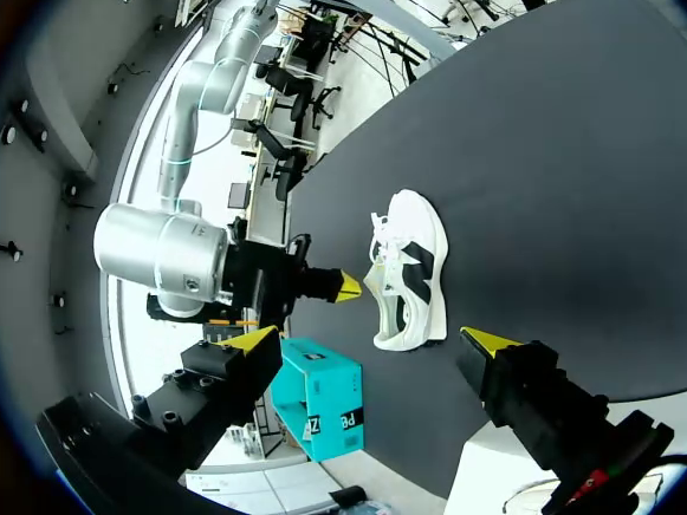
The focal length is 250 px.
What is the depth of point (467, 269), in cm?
38.5
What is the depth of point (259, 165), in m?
2.836
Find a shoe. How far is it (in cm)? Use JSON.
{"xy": [408, 246], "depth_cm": 41.6}
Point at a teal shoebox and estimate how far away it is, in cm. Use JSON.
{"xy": [316, 390], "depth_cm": 49.8}
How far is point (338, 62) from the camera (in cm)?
308.8
